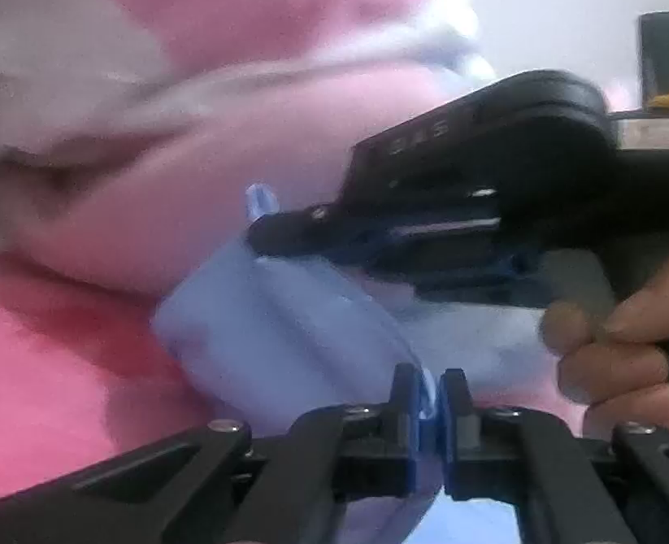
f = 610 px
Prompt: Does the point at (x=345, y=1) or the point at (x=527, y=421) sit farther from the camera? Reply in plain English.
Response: Measured from the camera, the farther of the point at (x=345, y=1) and the point at (x=527, y=421) is the point at (x=345, y=1).

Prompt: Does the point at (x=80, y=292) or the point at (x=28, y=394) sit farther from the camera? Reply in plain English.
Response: Measured from the camera, the farther of the point at (x=80, y=292) and the point at (x=28, y=394) is the point at (x=80, y=292).

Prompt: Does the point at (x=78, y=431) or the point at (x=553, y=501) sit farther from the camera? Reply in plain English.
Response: Measured from the camera, the farther of the point at (x=78, y=431) and the point at (x=553, y=501) is the point at (x=78, y=431).

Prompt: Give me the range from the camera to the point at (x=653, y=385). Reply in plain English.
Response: From where the picture was taken, the point at (x=653, y=385) is about 16.2 centimeters away.

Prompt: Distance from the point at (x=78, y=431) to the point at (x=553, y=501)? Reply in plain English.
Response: Measured in 3D, the distance from the point at (x=553, y=501) to the point at (x=78, y=431) is 21.7 centimeters.

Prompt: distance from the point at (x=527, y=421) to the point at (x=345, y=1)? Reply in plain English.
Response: Going straight from the point at (x=527, y=421) to the point at (x=345, y=1) covers 26.3 centimeters.

